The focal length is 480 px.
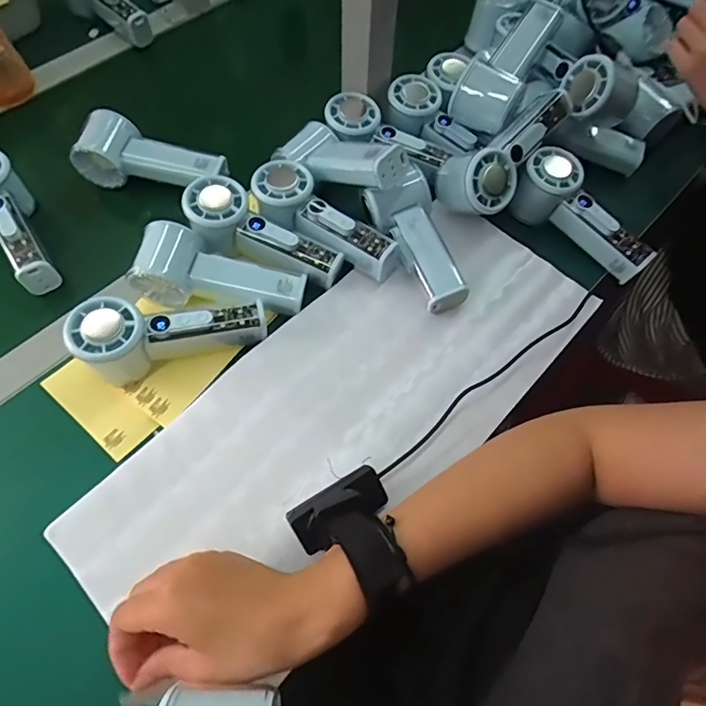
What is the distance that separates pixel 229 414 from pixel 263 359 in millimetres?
53

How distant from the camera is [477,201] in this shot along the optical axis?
0.443m

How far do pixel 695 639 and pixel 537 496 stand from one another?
11.2cm

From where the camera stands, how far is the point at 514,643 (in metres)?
0.384

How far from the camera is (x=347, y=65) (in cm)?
49.3

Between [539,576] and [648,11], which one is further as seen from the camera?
[648,11]

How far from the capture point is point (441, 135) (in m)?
0.509

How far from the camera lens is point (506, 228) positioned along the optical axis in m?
0.492

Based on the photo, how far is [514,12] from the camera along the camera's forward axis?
1.913ft

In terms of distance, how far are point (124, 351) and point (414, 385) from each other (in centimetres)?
23.9

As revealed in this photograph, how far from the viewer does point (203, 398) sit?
39.7cm

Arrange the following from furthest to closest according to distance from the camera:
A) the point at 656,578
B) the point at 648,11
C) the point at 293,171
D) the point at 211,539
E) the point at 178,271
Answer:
the point at 648,11 > the point at 293,171 > the point at 178,271 > the point at 211,539 > the point at 656,578

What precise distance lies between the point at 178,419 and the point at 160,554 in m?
0.102

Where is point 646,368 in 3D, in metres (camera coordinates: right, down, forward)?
(0.439, 0.024, 0.716)

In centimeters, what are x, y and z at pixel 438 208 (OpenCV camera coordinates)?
(8.6, -14.5, 48.1)

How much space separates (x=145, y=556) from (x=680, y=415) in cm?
37.4

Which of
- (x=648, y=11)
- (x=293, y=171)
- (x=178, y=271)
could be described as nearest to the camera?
(x=178, y=271)

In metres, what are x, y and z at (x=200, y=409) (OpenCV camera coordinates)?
(-0.126, 0.047, 0.394)

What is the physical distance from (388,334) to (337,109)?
247mm

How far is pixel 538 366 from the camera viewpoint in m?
0.432

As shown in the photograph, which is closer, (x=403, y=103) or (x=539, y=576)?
(x=539, y=576)

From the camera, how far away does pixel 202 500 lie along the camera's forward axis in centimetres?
36.8
